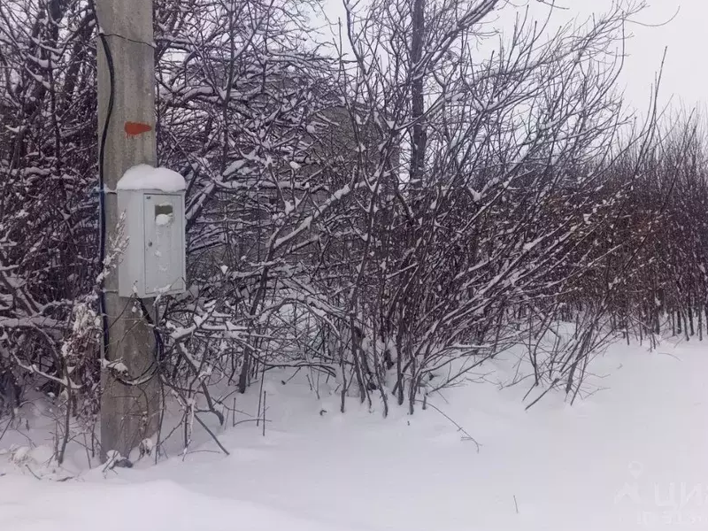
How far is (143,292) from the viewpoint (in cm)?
295

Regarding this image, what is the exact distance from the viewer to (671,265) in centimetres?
734

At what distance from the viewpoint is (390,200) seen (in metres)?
3.98

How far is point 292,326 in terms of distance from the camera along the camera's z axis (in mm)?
4079

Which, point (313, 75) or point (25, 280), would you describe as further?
point (313, 75)

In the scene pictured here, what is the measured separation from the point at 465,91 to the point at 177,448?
9.15 ft

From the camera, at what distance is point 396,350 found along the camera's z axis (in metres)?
4.02

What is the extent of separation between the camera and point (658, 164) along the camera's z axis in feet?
24.4

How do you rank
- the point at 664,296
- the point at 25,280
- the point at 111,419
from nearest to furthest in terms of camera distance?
the point at 111,419, the point at 25,280, the point at 664,296

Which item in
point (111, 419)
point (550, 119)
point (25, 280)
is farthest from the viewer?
point (550, 119)

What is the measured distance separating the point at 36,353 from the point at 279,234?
1.68 metres

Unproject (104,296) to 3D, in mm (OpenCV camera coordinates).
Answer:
(-1187, 148, 3056)

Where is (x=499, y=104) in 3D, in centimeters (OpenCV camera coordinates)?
(96, -106, 400)

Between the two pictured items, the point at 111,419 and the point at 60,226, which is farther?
the point at 60,226

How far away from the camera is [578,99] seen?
4.36 metres

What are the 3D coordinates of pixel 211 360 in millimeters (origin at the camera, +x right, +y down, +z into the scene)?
(-827, 555, 3711)

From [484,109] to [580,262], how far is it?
1.53 meters

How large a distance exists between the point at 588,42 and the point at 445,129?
1.81 metres

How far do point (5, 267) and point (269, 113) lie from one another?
1.93 metres

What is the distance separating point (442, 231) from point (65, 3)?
9.57ft

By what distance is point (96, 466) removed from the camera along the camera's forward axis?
9.94 ft

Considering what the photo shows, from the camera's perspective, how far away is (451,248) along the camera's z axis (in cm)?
403

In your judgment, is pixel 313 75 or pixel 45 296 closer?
pixel 45 296
